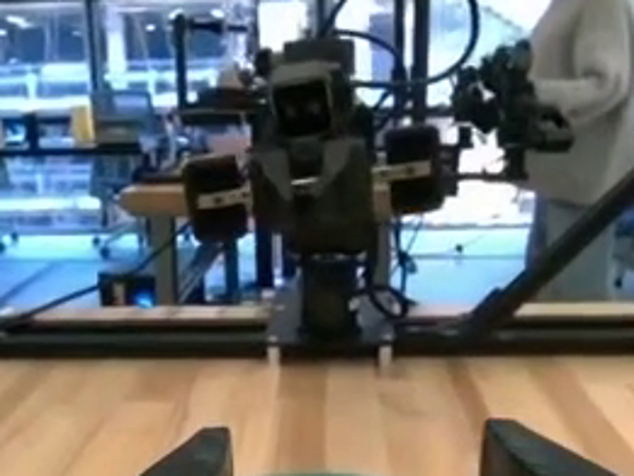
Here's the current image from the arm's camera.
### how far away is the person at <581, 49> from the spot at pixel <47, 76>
3.42 meters

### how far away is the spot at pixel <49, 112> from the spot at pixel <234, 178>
4.10 meters

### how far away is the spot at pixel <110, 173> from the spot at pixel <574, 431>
3.99 meters

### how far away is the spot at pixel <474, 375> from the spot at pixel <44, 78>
4.25 meters

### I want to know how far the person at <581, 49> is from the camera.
1.85 meters

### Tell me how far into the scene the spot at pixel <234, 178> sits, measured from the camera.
0.59 meters

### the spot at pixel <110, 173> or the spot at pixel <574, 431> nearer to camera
The spot at pixel <574, 431>

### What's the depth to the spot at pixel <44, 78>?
4.48 meters

